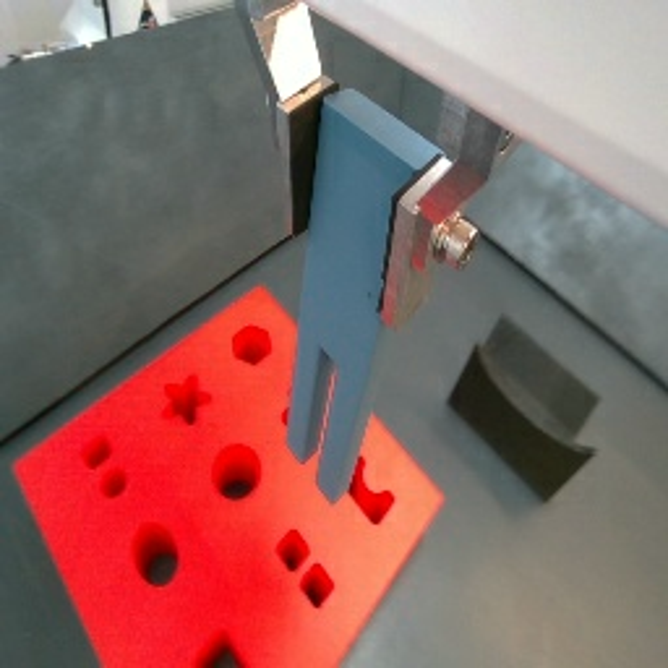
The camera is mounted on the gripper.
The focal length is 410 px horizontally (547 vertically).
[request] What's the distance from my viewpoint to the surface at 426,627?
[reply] About 319 mm.
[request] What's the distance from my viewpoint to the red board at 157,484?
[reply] About 296 mm.
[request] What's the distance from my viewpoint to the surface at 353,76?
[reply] About 555 mm.
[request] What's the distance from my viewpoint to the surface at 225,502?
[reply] About 296 mm.
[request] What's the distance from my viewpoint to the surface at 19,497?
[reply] About 323 mm.
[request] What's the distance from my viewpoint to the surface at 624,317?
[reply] About 508 mm.
